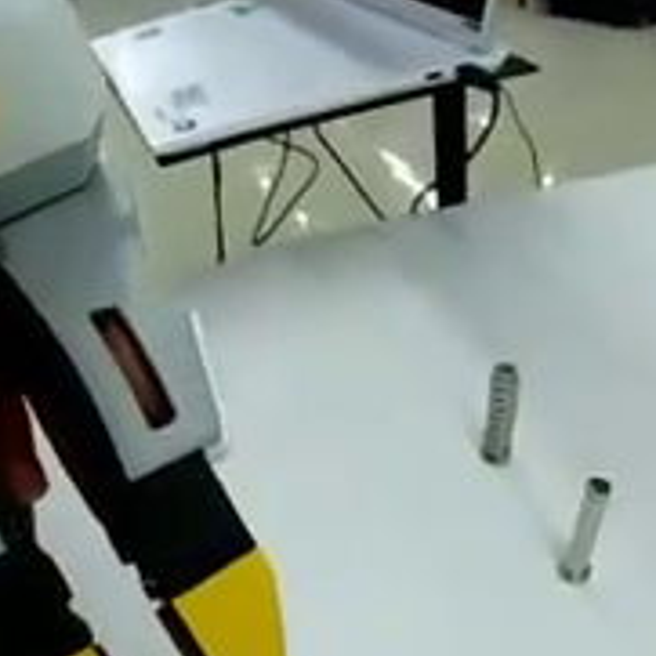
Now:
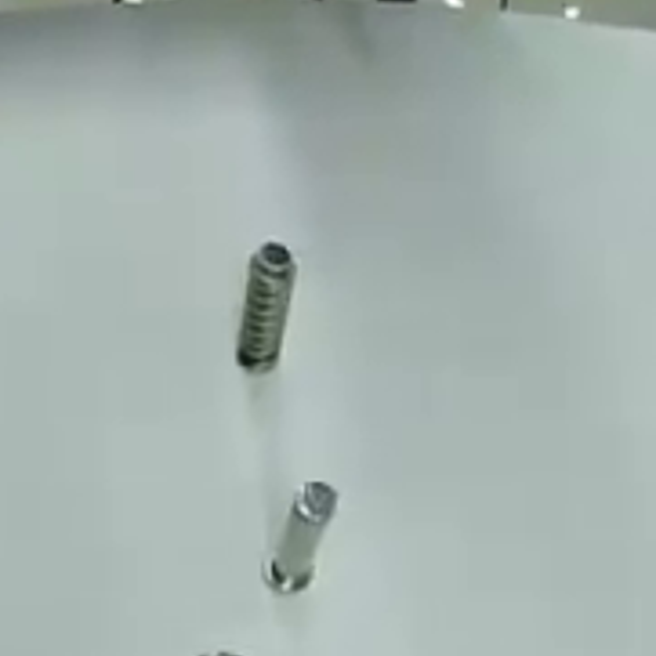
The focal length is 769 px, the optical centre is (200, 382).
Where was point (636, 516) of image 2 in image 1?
out of view
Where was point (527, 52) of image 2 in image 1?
[582, 209]
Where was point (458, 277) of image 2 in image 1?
[598, 373]
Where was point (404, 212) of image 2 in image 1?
[545, 344]
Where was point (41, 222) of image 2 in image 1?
[302, 409]
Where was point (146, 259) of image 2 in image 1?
[391, 415]
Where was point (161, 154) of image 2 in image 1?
[364, 347]
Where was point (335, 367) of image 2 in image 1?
[547, 448]
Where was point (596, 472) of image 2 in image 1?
out of view
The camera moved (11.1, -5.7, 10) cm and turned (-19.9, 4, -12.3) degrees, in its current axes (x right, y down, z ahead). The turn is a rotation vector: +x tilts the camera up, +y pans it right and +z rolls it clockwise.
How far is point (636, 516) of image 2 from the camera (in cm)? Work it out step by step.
In image 1: out of view, so can't triangulate
Estimated depth ≈ 25.9 cm
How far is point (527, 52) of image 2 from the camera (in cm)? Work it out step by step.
In image 1: (582, 209)
Lens distortion: too large to triangulate
Estimated depth ≈ 43.4 cm
